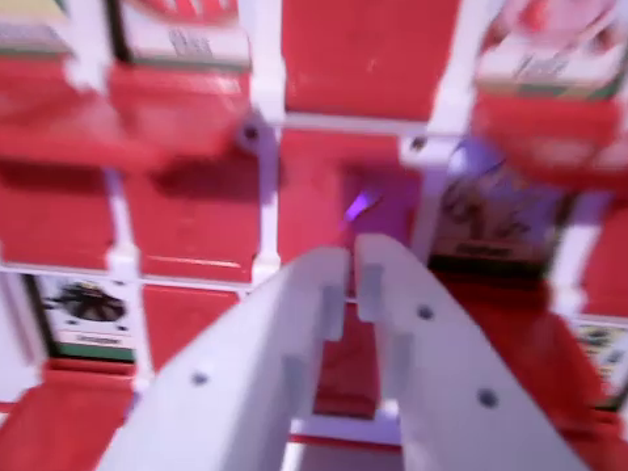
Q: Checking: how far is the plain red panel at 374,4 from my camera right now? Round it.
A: 7 centimetres.
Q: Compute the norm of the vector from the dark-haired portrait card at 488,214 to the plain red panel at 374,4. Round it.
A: 5 centimetres.
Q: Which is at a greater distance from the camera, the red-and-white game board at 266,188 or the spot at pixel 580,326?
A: The spot at pixel 580,326.
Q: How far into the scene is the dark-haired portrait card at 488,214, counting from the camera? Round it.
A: 10 centimetres.
